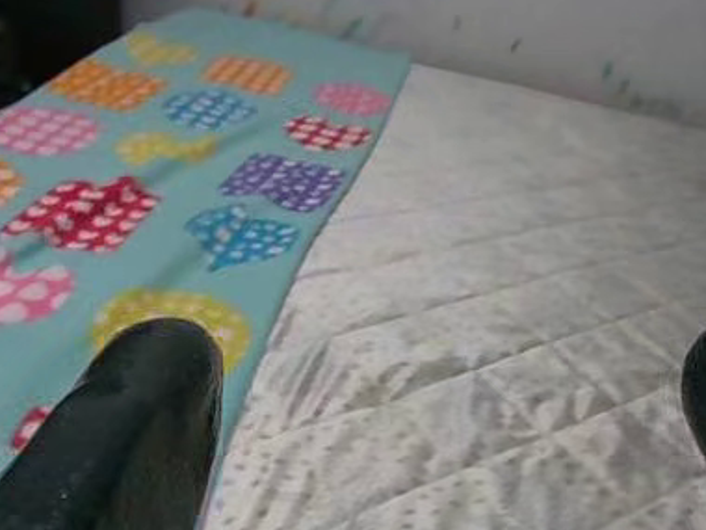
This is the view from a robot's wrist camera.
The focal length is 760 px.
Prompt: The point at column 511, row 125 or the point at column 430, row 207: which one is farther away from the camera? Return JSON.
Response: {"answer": "point at column 511, row 125"}

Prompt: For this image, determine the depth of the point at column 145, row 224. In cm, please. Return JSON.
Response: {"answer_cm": 80.7}

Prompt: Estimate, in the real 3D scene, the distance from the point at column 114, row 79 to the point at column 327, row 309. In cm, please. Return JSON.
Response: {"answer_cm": 58.4}

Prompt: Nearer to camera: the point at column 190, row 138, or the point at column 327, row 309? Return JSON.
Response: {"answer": "point at column 327, row 309"}

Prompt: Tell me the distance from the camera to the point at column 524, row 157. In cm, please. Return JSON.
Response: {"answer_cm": 113.2}

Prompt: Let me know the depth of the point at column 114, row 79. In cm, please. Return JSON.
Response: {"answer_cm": 111.6}

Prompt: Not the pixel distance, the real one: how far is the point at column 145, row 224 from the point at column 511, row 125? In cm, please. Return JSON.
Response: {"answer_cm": 67.1}

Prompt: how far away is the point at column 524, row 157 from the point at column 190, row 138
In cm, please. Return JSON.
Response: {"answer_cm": 48.5}

